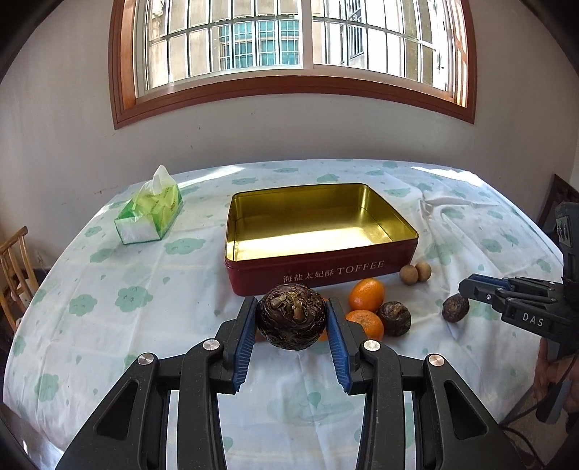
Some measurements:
**Question:** Say the depth of the spot at column 189, row 302. (in centimeters) Leave out the unit.
**Answer:** 23.5

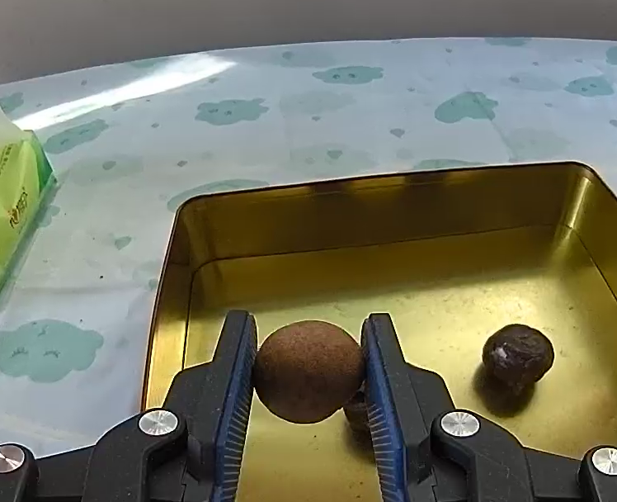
**Question:** Say the depth of the spot at column 577, row 371. (in centimeters) Leave out the unit.
**Answer:** 22.4

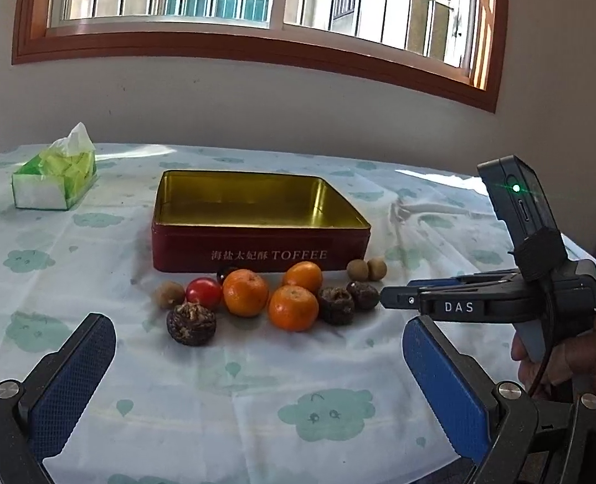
**Question:** Say the depth of the spot at column 309, row 134. (in centimeters) Leave out the unit.
**Answer:** 91.0

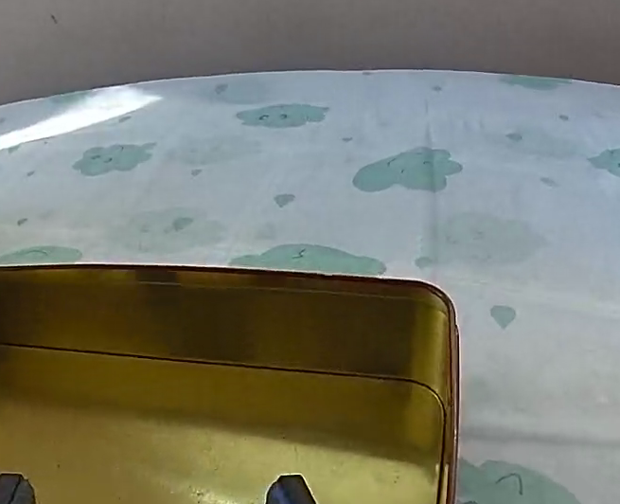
**Question:** Say the depth of the spot at column 599, row 497. (in centimeters) Leave out the unit.
**Answer:** 16.6

